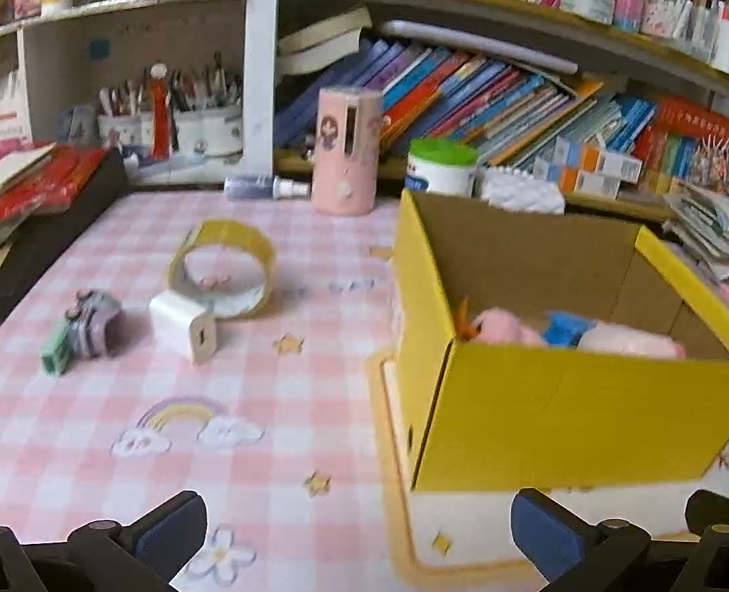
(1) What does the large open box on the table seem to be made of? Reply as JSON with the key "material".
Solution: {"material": "cardboard"}
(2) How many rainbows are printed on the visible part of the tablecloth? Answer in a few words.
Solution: One rainbow
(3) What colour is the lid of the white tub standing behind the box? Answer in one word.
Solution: Green
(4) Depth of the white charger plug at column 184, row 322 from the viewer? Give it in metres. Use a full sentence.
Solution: The range from the camera to the white charger plug at column 184, row 322 is 0.358 meters.
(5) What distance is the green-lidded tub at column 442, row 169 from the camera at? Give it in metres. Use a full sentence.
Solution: The depth of the green-lidded tub at column 442, row 169 is 0.619 meters.
